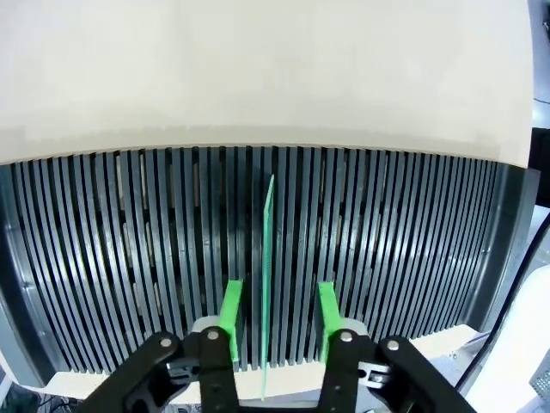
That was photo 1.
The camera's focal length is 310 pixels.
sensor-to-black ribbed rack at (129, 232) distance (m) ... 0.178
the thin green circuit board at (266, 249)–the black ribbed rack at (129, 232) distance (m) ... 0.088
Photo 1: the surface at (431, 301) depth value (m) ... 0.254
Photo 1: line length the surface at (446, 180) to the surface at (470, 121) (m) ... 0.073
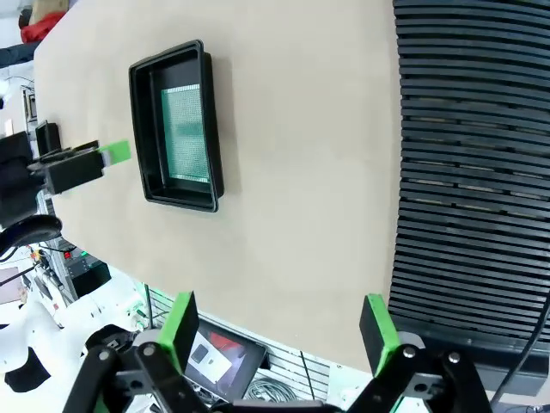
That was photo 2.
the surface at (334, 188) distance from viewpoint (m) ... 0.285
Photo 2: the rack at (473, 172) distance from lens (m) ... 0.192
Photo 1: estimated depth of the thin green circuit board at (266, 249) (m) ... 0.194
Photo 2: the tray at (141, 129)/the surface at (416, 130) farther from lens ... tray at (141, 129)
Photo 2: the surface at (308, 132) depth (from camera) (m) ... 0.280
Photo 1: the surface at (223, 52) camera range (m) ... 0.178
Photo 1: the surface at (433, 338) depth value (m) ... 0.305
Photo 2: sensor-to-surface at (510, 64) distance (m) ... 0.150
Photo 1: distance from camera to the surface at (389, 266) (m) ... 0.232
